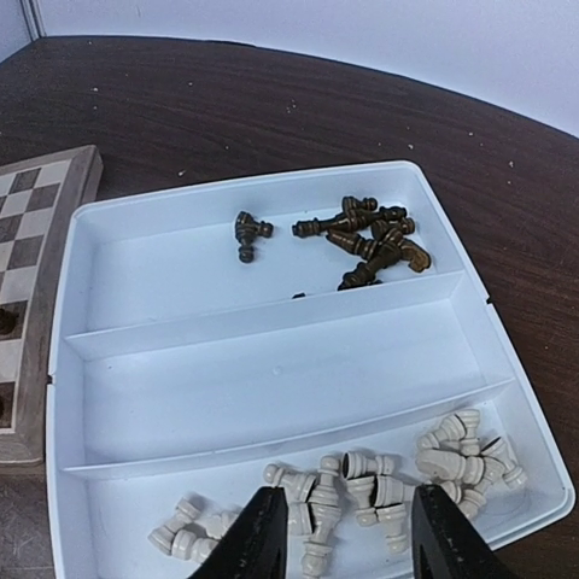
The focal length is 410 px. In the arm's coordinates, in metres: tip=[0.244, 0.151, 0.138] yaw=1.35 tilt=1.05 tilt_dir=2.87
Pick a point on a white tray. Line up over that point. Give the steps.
White tray: pixel (313, 361)
Going straight down, the gripper lands at: (330, 525)
Offset right in the image ≈ -0.011 m
Offset up in the image ≈ 0.100 m
Image right, in the arm's axes = (cos(yaw), sin(yaw)) = (cos(1.35), sin(1.35)) = (0.219, 0.976)
Image up, in the arm's axes = (-sin(yaw), cos(yaw)) = (-0.976, 0.219)
Move = offset right · image right + offset up · image up = -0.011 · (0.219, 0.976) + 0.100 · (-0.976, 0.219) = (-0.100, 0.011) m
Target = tip + move = (0.244, 0.151) + (-0.100, 0.011) = (0.144, 0.162) m
Length of the move = √((-0.100)² + 0.011²) = 0.101 m
Lined up before the move (within 0.02 m)? 0.101 ≥ 0.02, so no
